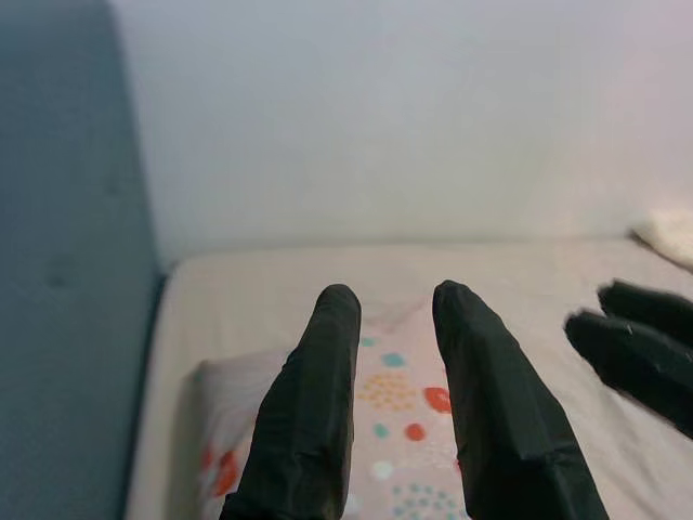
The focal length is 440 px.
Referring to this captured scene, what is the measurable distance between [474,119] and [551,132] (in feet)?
0.593

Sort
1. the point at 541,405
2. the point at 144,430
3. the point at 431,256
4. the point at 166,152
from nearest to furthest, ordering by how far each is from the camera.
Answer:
the point at 541,405 < the point at 144,430 < the point at 166,152 < the point at 431,256

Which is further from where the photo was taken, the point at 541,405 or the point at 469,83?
the point at 469,83

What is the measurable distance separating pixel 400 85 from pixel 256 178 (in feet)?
1.043

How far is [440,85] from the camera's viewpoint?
0.827m

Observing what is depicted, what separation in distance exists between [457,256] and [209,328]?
526mm

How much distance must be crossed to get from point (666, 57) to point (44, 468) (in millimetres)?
1169

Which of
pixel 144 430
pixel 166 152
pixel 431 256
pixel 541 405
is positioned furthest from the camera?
pixel 431 256

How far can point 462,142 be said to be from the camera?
88.7 centimetres

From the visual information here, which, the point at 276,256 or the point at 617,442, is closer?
the point at 617,442

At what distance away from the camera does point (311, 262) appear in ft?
2.907

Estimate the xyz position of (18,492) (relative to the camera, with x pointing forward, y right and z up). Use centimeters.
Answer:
(29.7, -22.1, -15.7)

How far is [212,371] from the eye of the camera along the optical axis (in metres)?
0.545

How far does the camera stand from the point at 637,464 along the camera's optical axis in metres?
0.591

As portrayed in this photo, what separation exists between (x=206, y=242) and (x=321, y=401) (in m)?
0.859

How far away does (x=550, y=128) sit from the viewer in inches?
35.81

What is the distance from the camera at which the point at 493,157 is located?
91.7 cm

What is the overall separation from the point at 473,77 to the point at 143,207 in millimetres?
642

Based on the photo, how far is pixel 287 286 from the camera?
2.696 ft

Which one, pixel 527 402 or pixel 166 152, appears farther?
pixel 166 152

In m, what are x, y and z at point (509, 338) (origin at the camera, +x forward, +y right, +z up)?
(0.078, 0.029, -0.014)

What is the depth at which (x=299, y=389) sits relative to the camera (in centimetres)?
6.7

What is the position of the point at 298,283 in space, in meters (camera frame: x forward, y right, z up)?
(0.832, -0.094, -0.047)
